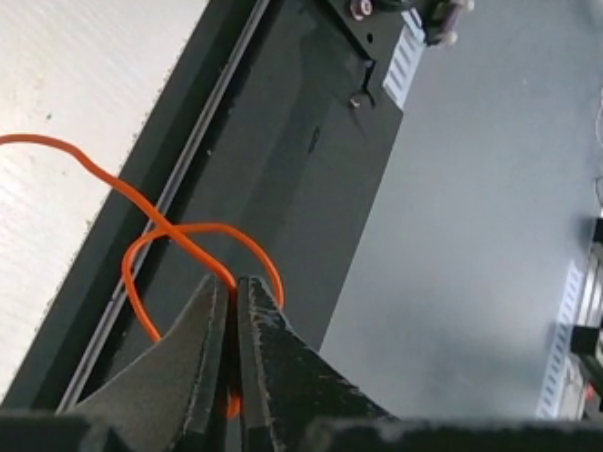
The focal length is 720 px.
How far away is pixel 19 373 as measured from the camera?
270mm

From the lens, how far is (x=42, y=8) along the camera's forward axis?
27.1 cm

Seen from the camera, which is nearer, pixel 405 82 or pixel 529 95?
pixel 405 82

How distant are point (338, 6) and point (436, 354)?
0.848 ft

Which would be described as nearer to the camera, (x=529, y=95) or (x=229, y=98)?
(x=229, y=98)

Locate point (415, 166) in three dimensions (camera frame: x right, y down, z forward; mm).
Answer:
(76, -41, 493)

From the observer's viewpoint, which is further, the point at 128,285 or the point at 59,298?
the point at 128,285

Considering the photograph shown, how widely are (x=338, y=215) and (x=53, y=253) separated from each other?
0.19 meters

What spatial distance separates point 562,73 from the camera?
2.299 feet

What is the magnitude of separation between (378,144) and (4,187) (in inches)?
9.95

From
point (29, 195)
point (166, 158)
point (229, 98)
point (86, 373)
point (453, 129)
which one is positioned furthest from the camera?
point (453, 129)

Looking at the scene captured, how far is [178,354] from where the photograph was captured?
9.8cm

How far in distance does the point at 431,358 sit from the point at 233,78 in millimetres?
264

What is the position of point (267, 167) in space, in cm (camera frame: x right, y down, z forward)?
(-1.8, -3.1, 37.4)

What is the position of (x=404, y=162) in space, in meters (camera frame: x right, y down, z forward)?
(0.067, -0.043, 0.482)

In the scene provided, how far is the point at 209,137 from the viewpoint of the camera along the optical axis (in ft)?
1.14

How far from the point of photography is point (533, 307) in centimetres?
66.3

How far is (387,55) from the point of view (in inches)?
17.85

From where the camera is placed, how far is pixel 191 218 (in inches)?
13.20

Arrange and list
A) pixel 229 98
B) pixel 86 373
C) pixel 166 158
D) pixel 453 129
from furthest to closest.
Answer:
pixel 453 129
pixel 229 98
pixel 166 158
pixel 86 373

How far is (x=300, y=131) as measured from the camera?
394mm

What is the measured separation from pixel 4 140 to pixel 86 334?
0.09 meters

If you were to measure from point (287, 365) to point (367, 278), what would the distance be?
0.36 m
